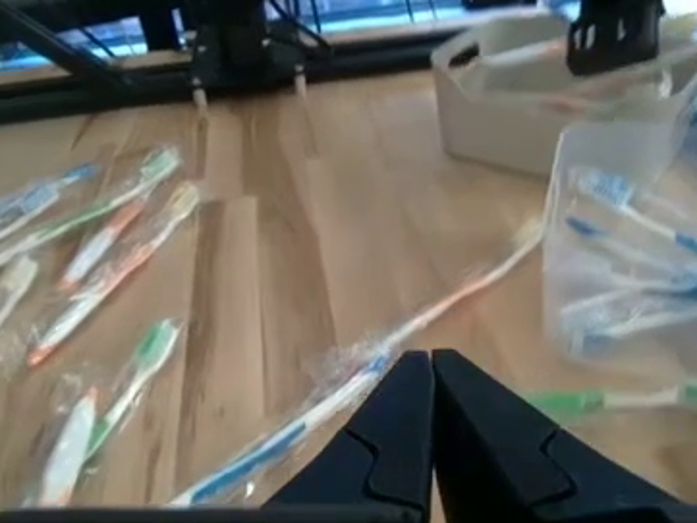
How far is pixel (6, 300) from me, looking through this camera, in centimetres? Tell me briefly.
Somewhere near 41.6 centimetres.

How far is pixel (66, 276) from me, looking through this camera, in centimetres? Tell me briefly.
Somewhere near 42.9 centimetres.

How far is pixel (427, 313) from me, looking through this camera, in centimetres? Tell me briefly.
Somewhere near 37.6 centimetres.

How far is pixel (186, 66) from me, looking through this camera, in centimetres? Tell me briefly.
Somewhere near 70.4 centimetres.

